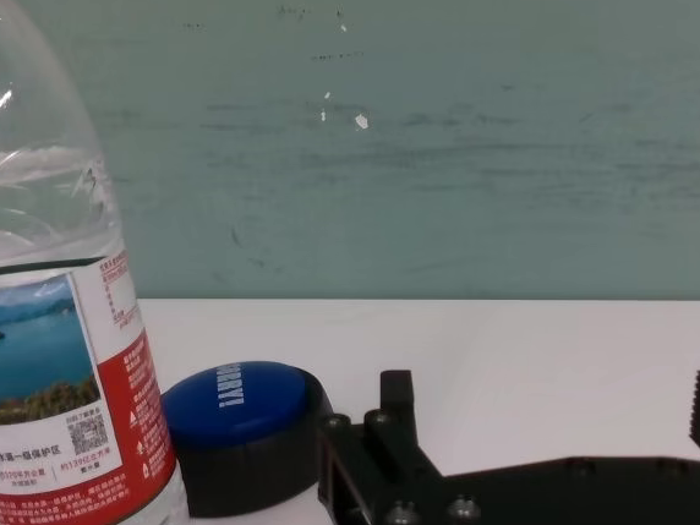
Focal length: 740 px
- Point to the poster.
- I'd need a view that shows the poster, and this one doesn't.
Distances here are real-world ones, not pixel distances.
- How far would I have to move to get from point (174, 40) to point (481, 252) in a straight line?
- 25.0 cm.
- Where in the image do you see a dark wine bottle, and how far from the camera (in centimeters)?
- I don't see the dark wine bottle anywhere in the frame.
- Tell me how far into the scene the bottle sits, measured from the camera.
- 21.9 cm.
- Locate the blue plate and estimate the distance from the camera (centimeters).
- I can't tell, because I don't see any blue plate.
